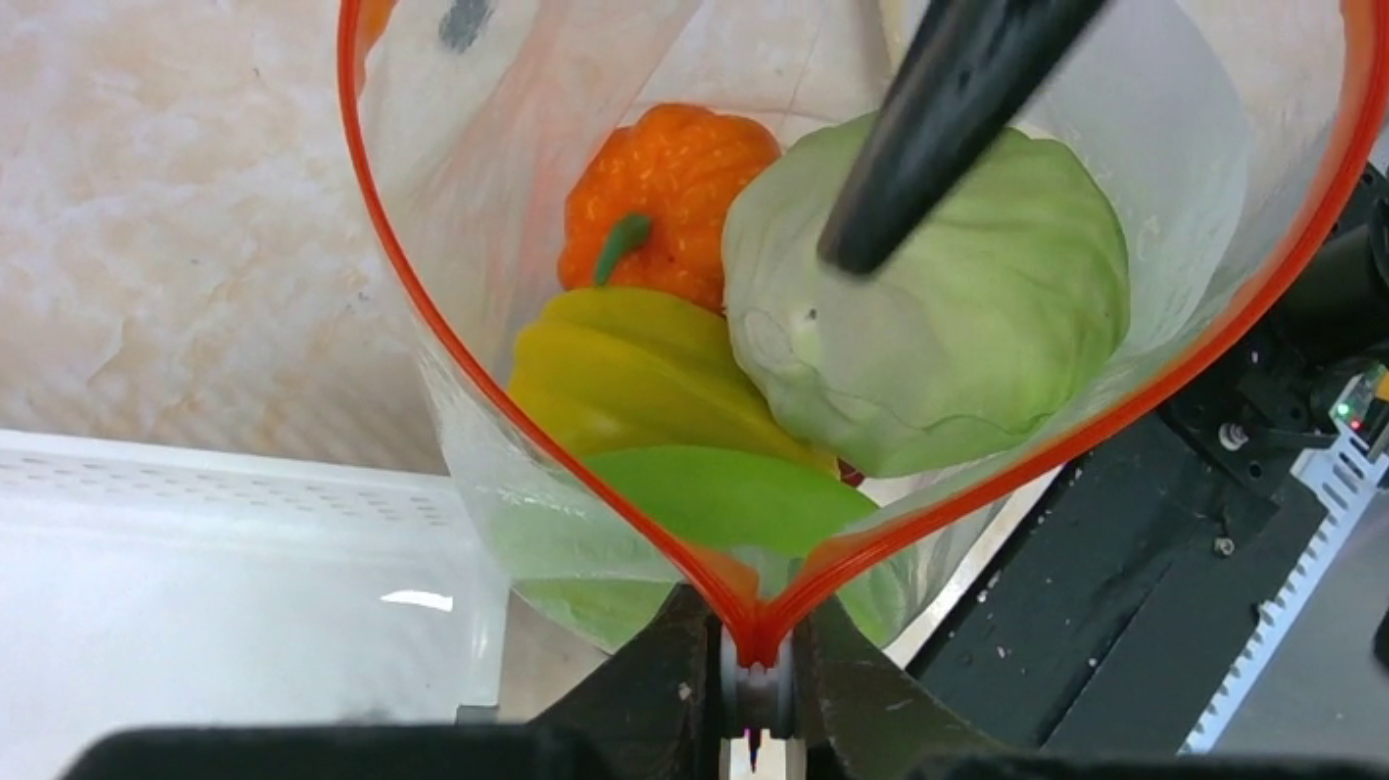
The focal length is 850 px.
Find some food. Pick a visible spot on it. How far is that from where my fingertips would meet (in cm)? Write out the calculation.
Where the fingertips would meet: at (756, 581), depth ~ 14.9 cm
Food: at (911, 367), depth ~ 17.8 cm
Ahead = object depth - fingertip depth = 17.8 - 14.9 = 2.9 cm
Right of the fingertips ~ 3.3 cm
Down from the fingertips ~ -4.1 cm
Total distance = sqrt(ahead**2 + right**2 + down**2) = sqrt(2.9**2 + 3.3**2 + (-4.1)**2) = 6.0 cm
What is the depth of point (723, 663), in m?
0.107
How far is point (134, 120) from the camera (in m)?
0.324
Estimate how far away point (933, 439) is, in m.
0.185
